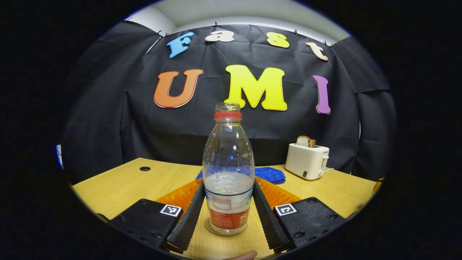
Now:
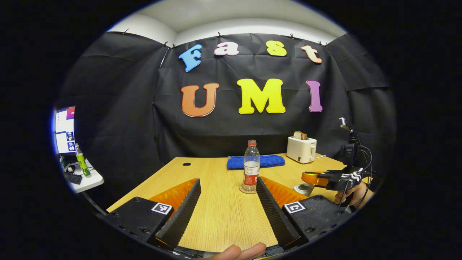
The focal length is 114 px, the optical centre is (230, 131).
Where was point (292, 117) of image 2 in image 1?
[295, 117]
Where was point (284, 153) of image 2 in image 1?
[282, 166]
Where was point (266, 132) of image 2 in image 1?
[259, 135]
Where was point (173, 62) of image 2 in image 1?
[160, 49]
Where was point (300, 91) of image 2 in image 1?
[305, 86]
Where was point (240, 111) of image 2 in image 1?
[226, 103]
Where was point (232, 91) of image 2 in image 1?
[218, 79]
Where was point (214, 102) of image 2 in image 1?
[193, 91]
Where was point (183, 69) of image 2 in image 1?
[167, 55]
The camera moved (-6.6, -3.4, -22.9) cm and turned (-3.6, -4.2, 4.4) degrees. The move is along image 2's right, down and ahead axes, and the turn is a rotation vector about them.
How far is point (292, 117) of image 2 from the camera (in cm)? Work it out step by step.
In image 1: (295, 117)
Lens distortion: too large to triangulate
Depth ≈ 74.3 cm
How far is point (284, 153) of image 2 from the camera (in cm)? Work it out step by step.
In image 1: (282, 166)
Lens distortion: too large to triangulate
Depth ≈ 80.5 cm
